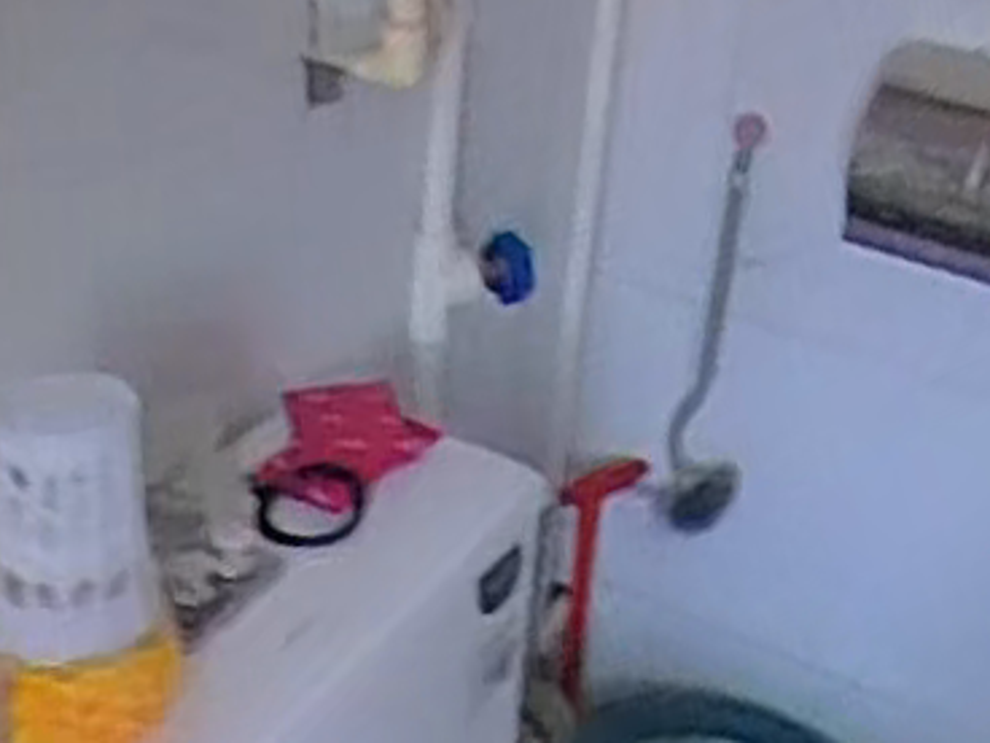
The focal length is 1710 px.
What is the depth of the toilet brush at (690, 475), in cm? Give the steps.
Edges: (739, 115), (695, 531)
Real size across the view: about 33.9 cm
Apparent size = sqrt((739 - 695)^2 + (531 - 115)^2) = 418 px
Depth = focal length * real size / apparent size = 1710 * 33.9 / 418 = 138.7 cm
